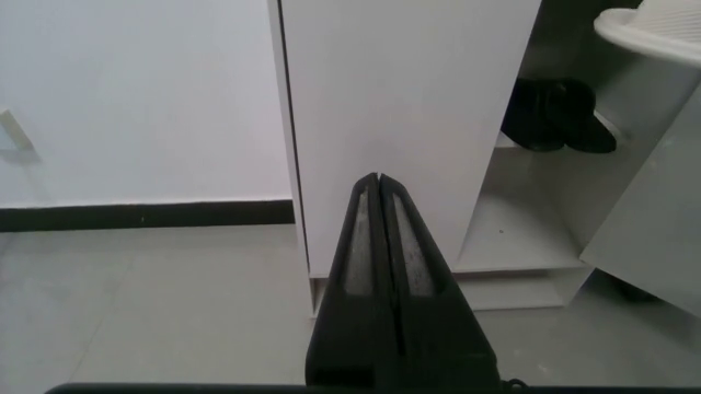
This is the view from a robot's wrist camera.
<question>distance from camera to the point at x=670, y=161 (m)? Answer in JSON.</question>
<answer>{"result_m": 0.496}</answer>
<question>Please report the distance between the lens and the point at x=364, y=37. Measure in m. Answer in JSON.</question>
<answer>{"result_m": 0.366}</answer>
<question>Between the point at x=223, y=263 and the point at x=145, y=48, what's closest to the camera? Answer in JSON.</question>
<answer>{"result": "point at x=145, y=48"}</answer>
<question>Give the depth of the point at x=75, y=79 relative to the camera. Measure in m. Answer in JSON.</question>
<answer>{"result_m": 0.671}</answer>
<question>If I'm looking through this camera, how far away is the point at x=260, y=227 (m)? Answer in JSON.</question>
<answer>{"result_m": 0.915}</answer>
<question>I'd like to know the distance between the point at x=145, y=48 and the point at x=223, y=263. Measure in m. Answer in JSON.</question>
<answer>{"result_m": 0.466}</answer>
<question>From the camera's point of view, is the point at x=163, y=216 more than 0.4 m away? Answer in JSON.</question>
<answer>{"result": true}</answer>
